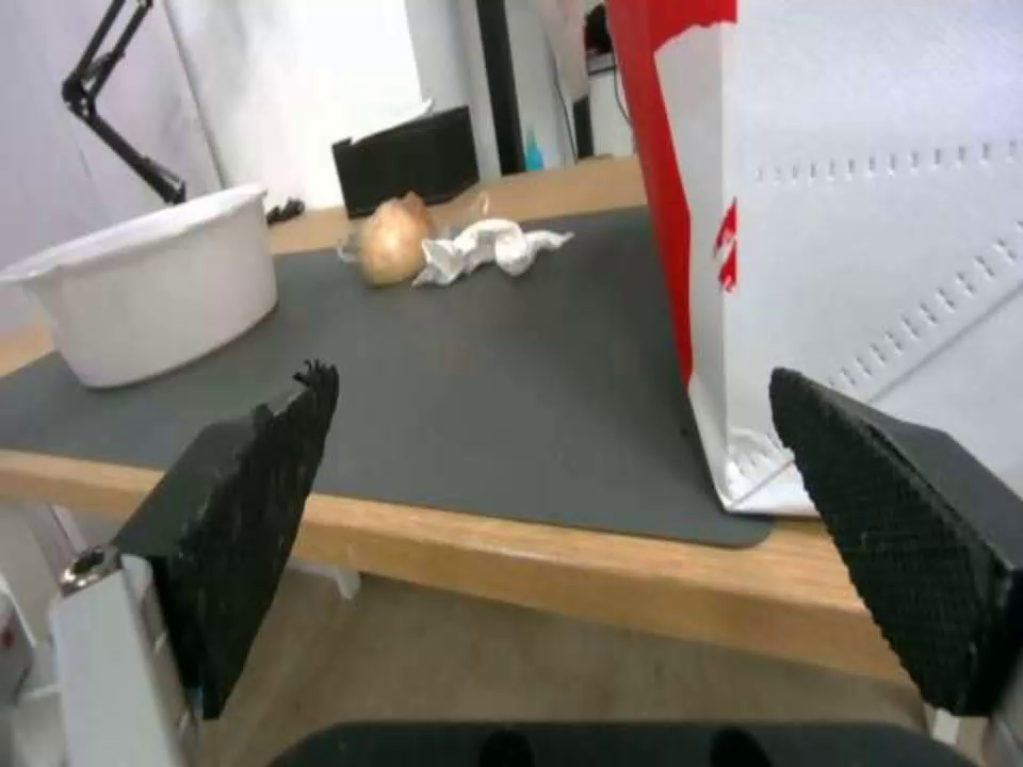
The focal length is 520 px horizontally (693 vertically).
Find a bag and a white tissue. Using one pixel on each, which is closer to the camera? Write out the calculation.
Bag: at (829, 145), depth ≈ 15.1 cm
White tissue: at (499, 241), depth ≈ 48.3 cm
Compare the depths: 15.1 < 48.3
Answer: bag
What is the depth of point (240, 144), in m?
1.155
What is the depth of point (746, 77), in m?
0.158
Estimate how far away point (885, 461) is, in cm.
8.6
